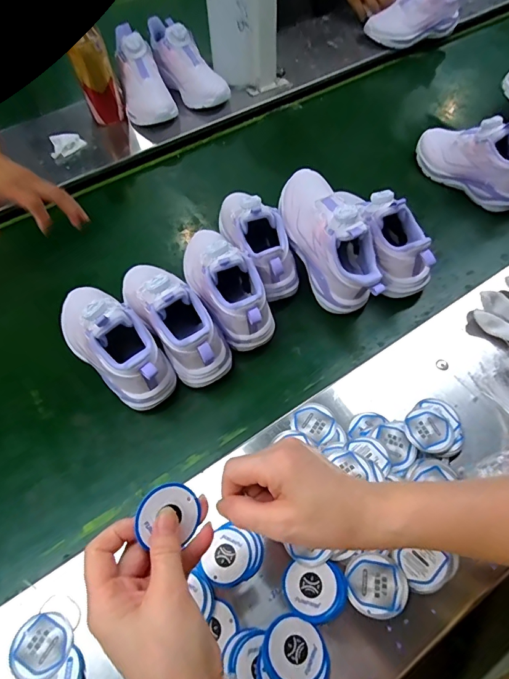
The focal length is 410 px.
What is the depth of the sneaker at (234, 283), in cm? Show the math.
Edge pixels: (194, 234), (268, 342)
Actual size parallel to the image plane ≈ 17.3 cm
Apparent size = √((268 − 194)² + (342 − 234)²) = 131 px
Distance = focal length × actual size ÷ apparent size = 410 × 17.3 ÷ 131 = 54.1 cm
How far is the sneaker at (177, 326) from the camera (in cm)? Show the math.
Edge pixels: (136, 265), (218, 379)
Actual size parallel to the image plane ≈ 17.6 cm
Apparent size = √((218 − 136)² + (379 − 265)²) = 140 px
Distance = focal length × actual size ÷ apparent size = 410 × 17.6 ÷ 140 = 51.5 cm
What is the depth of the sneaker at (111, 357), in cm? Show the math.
Edge pixels: (66, 296), (168, 397)
Actual size parallel to the image plane ≈ 17.5 cm
Apparent size = √((168 − 66)² + (397 − 296)²) = 144 px
Distance = focal length × actual size ÷ apparent size = 410 × 17.5 ÷ 144 = 49.8 cm
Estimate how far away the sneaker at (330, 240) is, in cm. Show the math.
Edge pixels: (298, 169), (362, 307)
Actual size parallel to the image plane ≈ 19.9 cm
Apparent size = √((362 − 298)² + (307 − 169)²) = 152 px
Distance = focal length × actual size ÷ apparent size = 410 × 19.9 ÷ 152 = 53.7 cm
